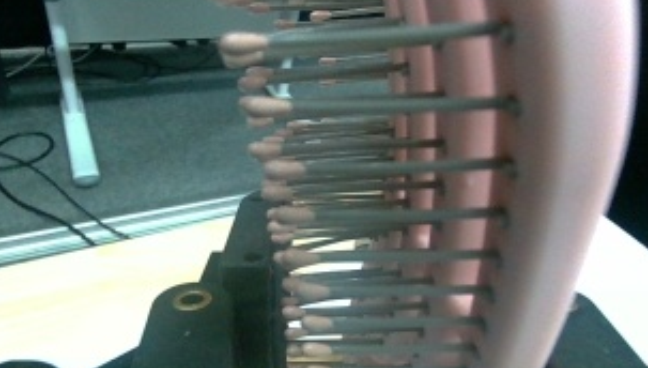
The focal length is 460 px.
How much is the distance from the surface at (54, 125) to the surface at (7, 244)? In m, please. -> 0.509
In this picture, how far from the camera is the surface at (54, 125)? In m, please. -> 1.428
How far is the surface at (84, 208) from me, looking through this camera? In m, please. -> 1.186
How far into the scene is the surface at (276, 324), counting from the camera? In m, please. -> 0.079
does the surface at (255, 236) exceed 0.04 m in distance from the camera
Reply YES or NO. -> YES
